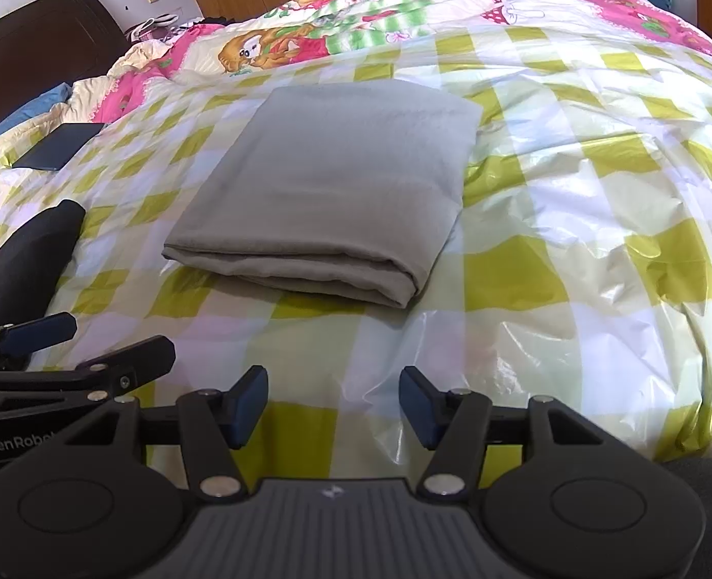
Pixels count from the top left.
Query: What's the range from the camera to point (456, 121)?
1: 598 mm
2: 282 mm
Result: 2
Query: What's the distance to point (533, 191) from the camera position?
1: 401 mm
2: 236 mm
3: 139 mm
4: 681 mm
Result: 2
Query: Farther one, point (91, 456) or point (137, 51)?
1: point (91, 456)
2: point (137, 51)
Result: 2
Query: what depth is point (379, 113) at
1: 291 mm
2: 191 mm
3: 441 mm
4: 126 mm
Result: 1
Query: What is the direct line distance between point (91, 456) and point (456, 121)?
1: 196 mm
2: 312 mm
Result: 2
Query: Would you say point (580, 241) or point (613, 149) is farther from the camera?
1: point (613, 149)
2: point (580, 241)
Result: 1
